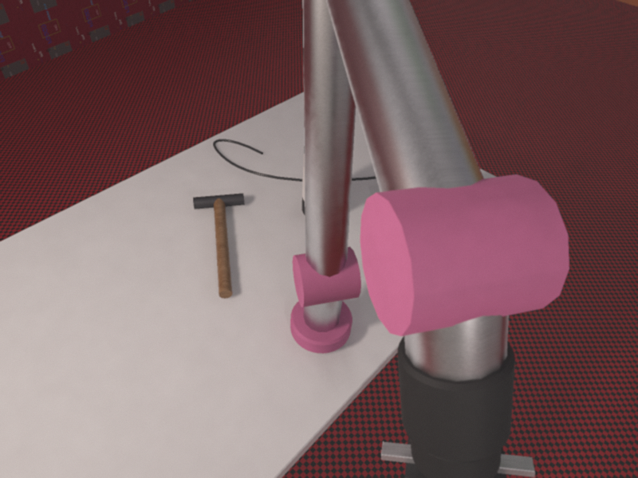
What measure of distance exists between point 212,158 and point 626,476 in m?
1.513

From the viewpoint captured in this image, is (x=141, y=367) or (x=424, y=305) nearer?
(x=424, y=305)

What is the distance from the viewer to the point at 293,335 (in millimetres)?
823

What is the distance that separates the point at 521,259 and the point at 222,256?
73.8 centimetres

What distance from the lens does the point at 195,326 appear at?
0.841 metres

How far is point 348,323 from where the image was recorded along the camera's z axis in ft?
2.694

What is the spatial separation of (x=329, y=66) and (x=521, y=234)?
0.346 m

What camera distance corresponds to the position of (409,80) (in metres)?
0.307

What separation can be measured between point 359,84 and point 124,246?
2.518ft

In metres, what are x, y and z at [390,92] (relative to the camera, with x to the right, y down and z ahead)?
(0.046, -0.096, 0.308)

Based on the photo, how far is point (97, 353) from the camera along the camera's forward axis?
31.28 inches

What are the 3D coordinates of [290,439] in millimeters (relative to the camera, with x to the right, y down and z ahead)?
(-43, 303, 714)

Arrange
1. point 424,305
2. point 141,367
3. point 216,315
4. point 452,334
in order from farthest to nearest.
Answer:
point 216,315 > point 141,367 > point 452,334 > point 424,305

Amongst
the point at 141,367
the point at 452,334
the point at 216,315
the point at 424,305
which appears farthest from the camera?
the point at 216,315

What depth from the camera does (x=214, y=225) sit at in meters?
0.995

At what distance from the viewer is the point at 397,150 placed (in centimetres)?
29.1

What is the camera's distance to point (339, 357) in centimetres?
81.3

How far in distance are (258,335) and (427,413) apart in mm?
568

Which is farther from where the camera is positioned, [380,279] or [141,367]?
[141,367]

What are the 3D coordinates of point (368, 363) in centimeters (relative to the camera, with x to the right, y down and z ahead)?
(8.4, 21.3, 80.8)

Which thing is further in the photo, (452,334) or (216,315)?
(216,315)

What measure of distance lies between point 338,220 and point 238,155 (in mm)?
616

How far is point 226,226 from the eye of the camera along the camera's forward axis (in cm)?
98.9
